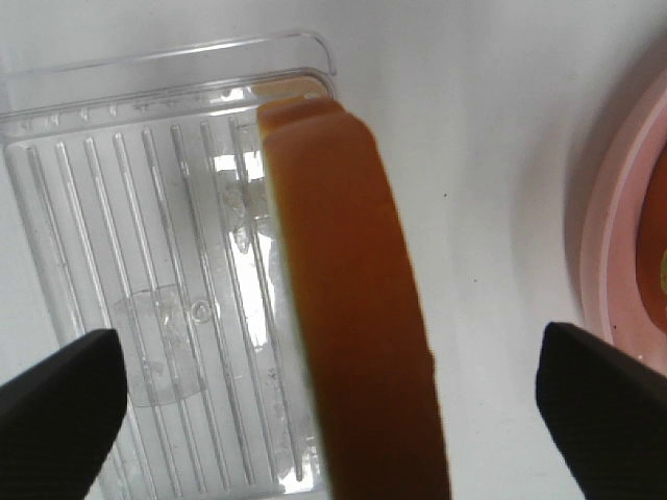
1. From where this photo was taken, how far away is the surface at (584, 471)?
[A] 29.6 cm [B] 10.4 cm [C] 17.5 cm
[B] 10.4 cm
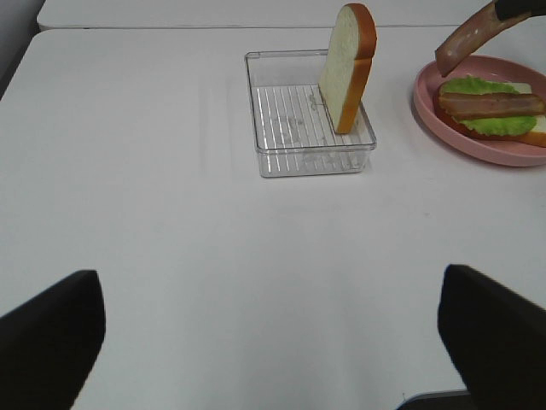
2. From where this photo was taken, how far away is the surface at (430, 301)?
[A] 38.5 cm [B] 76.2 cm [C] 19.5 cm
[A] 38.5 cm
